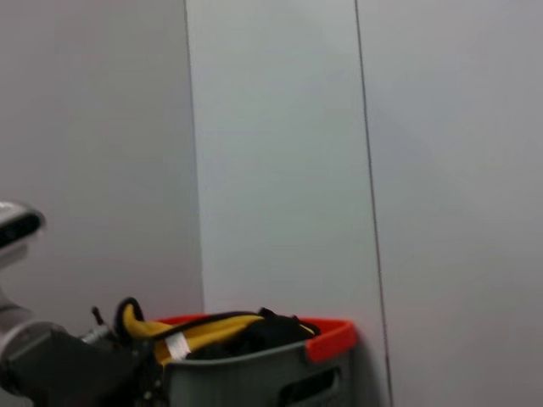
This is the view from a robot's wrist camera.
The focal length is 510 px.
Depth-wise, which is further back, the surface at (421, 320) or the surface at (127, 159)?
A. the surface at (127, 159)
B. the surface at (421, 320)
Answer: A
distance from camera to the surface at (193, 364)?
A. 0.276 m
B. 0.479 m
Answer: B
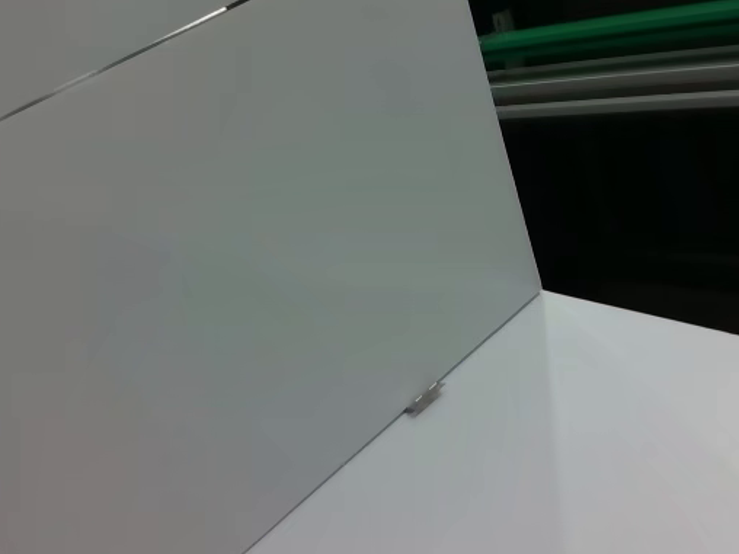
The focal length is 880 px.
Depth-wise, which is further back, the surface at (506, 188) or the surface at (253, 403)?
A. the surface at (506, 188)
B. the surface at (253, 403)
Answer: A
distance from camera to the surface at (453, 154)?
A. 0.821 m
B. 0.475 m
Answer: A
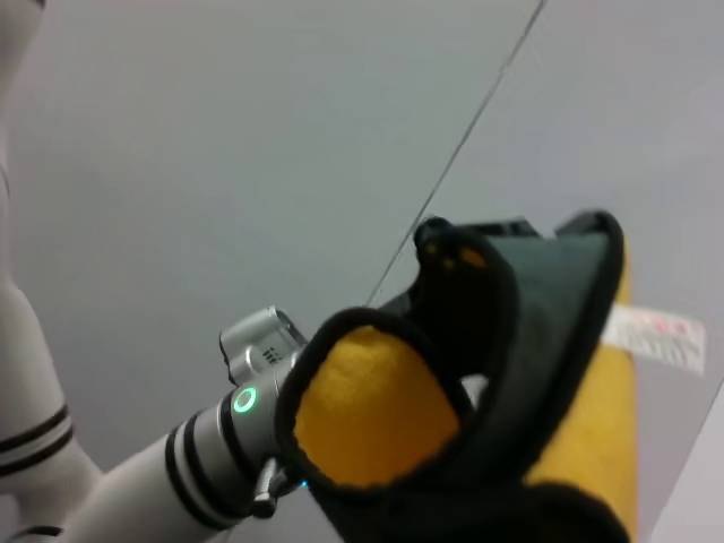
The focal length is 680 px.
Depth-wise, which is further back, the surface at (136, 423) or the surface at (703, 479)?
A. the surface at (703, 479)
B. the surface at (136, 423)
Answer: A
distance from camera to the surface at (255, 284)?
A. 2.685 m
B. 1.280 m
C. 0.291 m
D. 0.610 m
Answer: D
